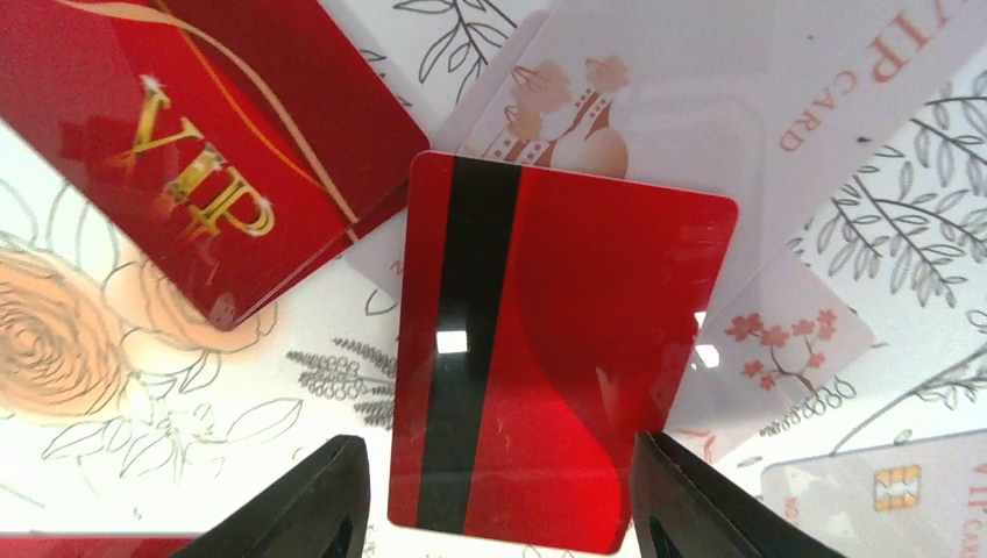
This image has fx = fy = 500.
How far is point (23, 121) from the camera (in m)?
0.08
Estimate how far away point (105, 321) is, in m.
0.10
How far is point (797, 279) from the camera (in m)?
0.09
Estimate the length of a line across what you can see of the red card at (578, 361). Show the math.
Actual span ≈ 5.4 cm
Edges: (400, 336), (680, 376)
Span in pixels = √((680 - 400)² + (376 - 336)²) = 283 px
